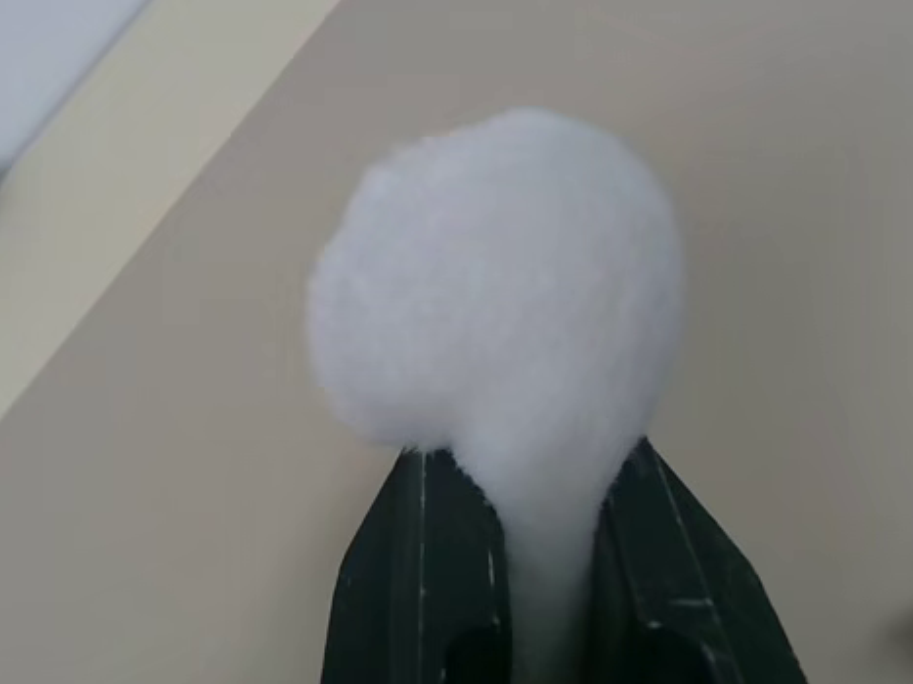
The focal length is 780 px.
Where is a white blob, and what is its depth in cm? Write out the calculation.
Pixel: (495, 305)
Edge pixels: (312, 352), (633, 446)
Size in pixels = sqrt((633 - 312)^2 + (446 - 352)^2) = 334 px
True size ≈ 3.2 cm
Depth = focal length * true size / size in pixels = 780 * 3.2 / 334 = 7.5 cm
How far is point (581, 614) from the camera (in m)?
0.070
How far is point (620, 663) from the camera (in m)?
0.063
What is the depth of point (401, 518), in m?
0.066
